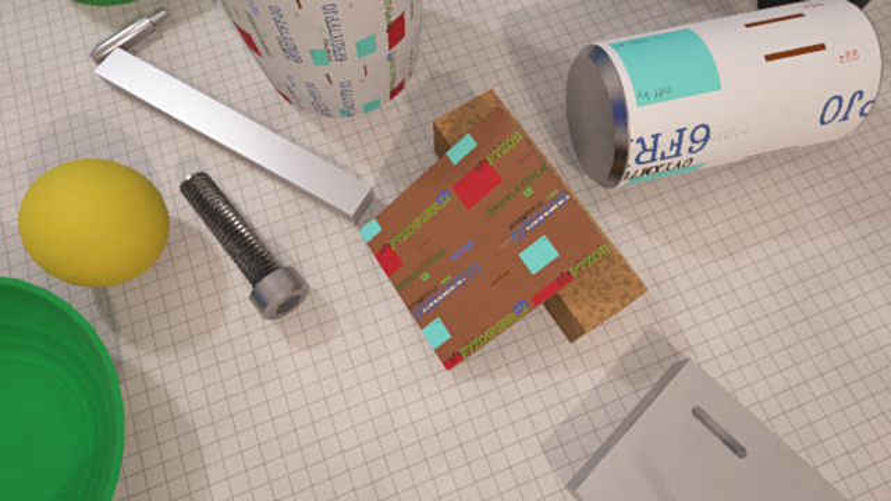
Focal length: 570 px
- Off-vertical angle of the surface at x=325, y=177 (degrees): 90
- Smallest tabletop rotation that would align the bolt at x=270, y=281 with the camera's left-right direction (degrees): 50
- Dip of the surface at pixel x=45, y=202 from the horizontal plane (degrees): 10
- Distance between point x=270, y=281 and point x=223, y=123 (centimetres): 9.4
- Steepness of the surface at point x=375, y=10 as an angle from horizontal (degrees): 88
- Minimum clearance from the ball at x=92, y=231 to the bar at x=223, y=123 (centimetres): 3.8
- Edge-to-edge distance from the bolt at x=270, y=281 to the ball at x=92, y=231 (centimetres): 0.9
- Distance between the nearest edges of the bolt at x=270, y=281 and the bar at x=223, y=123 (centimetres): 1.7
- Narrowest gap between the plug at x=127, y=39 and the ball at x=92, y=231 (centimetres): 8.2
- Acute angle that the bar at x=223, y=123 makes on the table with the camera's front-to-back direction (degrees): 60
